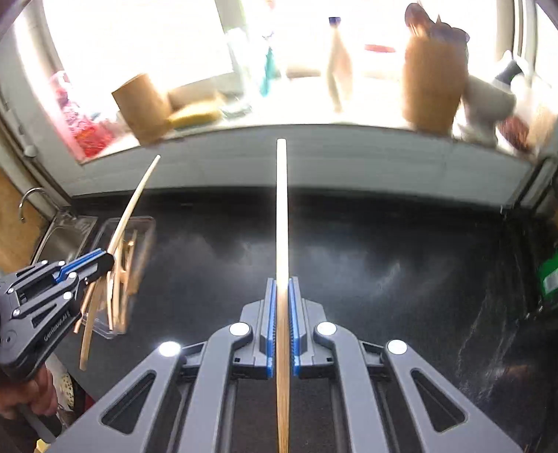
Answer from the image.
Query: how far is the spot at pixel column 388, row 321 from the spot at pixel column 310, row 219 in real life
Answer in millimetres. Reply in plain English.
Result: Straight-line distance, the spot at pixel column 310, row 219 to the spot at pixel column 388, row 321: 221 millimetres.
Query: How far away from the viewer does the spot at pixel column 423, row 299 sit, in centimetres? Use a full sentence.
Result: The spot at pixel column 423, row 299 is at a depth of 28.1 centimetres.
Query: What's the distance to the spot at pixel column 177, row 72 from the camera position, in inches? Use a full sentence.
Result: The distance from the camera to the spot at pixel column 177, row 72 is 13.4 inches.
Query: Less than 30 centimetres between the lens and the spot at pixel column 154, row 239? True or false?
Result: false
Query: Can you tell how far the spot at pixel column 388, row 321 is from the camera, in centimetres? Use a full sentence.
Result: The spot at pixel column 388, row 321 has a depth from the camera of 27.6 centimetres.
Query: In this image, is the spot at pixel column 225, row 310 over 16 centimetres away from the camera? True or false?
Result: true
